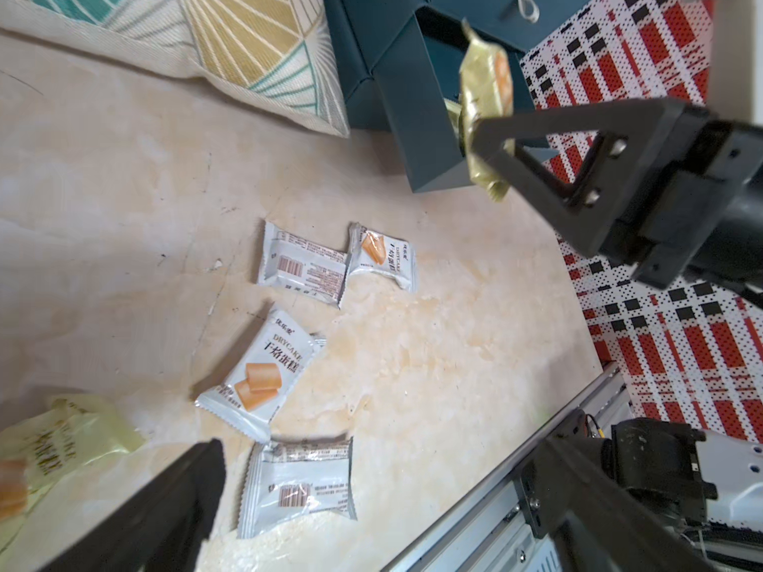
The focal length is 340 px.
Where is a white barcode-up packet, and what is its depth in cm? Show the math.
Pixel: (300, 475)
Endpoints: (243, 491), (350, 484)
Size in the image = sqrt((350 - 243)^2 + (491 - 484)^2) = 107 px
Physical size ≈ 7.5 cm
Depth = focal length * physical size / size in the image = 340 * 7.5 / 107 = 23.8 cm
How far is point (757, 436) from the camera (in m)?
0.52
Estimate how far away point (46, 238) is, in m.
0.20
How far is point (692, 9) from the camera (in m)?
0.53
